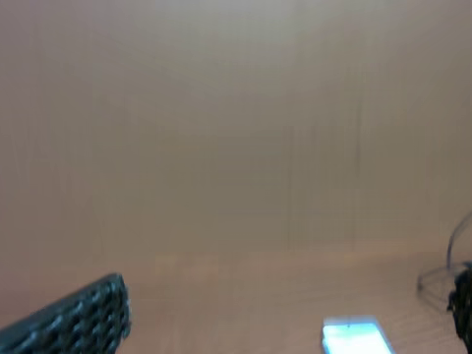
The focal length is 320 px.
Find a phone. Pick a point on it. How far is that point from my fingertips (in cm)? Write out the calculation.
Where the fingertips would meet: at (278, 290), depth ≈ 9.5 cm
Phone: at (354, 335), depth ≈ 40.2 cm
Forward = object depth − fingertip depth = 40.2 − 9.5 = 30.7 cm
Right of the fingertips ≈ 9.3 cm
Down from the fingertips ≈ 16.7 cm
Distance = √(forward² + right² + down²) = √(30.7² + 9.3² + 16.7²) = 36.2 cm
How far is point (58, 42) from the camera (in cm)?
51.8
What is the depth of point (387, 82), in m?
0.649
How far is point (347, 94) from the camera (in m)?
0.637
